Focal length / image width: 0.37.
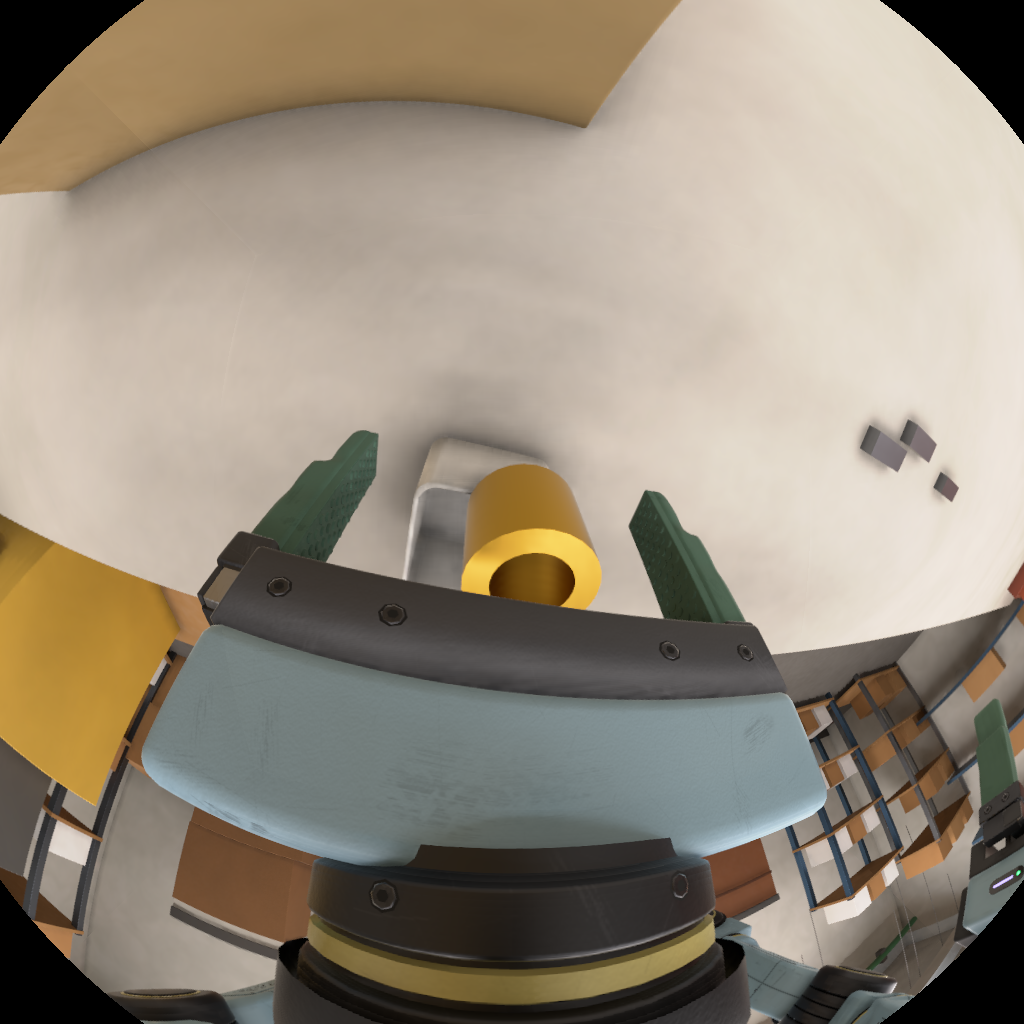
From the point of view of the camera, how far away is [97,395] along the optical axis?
0.551 ft

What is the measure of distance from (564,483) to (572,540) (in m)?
0.05

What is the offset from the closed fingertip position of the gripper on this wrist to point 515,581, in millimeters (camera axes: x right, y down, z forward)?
(2, 42, 10)

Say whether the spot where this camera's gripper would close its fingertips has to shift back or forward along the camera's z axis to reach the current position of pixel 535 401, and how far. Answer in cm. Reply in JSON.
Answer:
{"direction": "forward", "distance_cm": 6.1}

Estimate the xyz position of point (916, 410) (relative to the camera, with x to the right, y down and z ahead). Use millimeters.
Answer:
(407, -102, 215)

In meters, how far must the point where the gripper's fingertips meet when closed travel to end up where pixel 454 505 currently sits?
0.10

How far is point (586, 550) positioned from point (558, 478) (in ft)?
0.15

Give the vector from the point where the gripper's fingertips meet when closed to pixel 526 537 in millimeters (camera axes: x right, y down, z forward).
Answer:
(5, 21, -27)

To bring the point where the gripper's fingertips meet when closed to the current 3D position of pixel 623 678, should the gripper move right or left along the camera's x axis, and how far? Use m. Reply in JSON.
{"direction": "right", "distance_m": 0.019}

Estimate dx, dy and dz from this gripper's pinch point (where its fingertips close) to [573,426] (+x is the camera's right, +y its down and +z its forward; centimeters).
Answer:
(3.7, -3.9, 7.0)

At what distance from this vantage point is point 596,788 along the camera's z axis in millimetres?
40

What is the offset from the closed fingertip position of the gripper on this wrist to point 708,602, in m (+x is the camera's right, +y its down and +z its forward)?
(0.058, 0.039, -0.052)

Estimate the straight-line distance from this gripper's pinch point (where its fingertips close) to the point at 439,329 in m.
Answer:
0.10

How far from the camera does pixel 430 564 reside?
228 mm

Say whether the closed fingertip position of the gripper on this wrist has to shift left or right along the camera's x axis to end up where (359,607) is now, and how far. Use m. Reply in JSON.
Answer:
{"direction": "left", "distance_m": 0.025}

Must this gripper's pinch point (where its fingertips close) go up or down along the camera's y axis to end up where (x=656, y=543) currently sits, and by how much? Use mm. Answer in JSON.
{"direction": "down", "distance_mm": 24}

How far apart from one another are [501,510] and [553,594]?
0.139 ft

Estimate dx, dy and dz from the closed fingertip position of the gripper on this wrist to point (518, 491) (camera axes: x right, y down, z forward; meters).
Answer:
(0.002, 0.005, -0.007)

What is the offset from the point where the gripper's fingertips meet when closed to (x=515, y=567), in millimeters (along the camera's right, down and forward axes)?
(2, 37, 18)

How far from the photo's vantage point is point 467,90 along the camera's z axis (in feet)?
0.33
